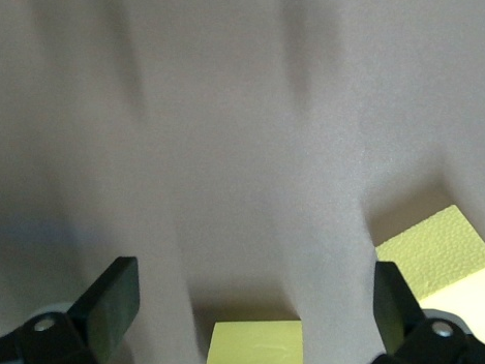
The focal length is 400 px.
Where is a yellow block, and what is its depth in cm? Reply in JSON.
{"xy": [254, 349], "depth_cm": 26.9}
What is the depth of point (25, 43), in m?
0.22
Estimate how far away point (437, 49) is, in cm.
22.4
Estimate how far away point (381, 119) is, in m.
0.24
